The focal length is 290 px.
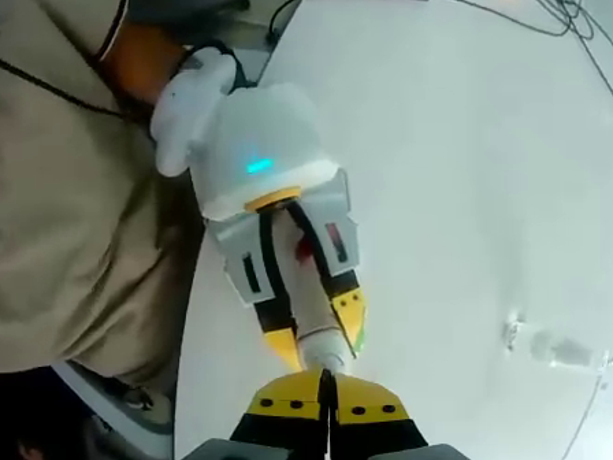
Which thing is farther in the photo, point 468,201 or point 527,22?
point 527,22

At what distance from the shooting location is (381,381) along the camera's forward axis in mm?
226

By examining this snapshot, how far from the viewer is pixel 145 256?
0.791 ft

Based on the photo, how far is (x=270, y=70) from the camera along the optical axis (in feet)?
0.83

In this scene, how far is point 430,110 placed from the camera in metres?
0.25

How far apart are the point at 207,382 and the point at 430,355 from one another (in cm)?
20.2

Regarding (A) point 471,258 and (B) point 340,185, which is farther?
(A) point 471,258

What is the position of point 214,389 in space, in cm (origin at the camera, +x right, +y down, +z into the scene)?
(-8.5, 14.0, 22.2)

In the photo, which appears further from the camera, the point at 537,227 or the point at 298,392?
the point at 537,227

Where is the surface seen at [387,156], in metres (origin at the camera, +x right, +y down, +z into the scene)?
(0.071, -0.065, 0.246)

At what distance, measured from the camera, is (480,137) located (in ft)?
0.82

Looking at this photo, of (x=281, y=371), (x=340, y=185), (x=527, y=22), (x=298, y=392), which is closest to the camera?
(x=298, y=392)

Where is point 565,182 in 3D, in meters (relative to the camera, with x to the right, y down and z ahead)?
(0.319, -0.062, 0.251)

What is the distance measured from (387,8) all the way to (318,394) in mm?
381

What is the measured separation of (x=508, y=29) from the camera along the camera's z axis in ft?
0.91

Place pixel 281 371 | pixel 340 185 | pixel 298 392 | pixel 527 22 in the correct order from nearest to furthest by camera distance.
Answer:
pixel 298 392 → pixel 340 185 → pixel 281 371 → pixel 527 22

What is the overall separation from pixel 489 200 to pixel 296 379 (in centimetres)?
25.0

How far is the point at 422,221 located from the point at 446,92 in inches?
5.73

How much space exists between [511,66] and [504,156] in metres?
0.15

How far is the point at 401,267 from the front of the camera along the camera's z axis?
236 mm

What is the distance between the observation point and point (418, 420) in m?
0.22

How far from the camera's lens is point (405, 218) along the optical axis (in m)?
0.24

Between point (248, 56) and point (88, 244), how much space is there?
0.25 metres
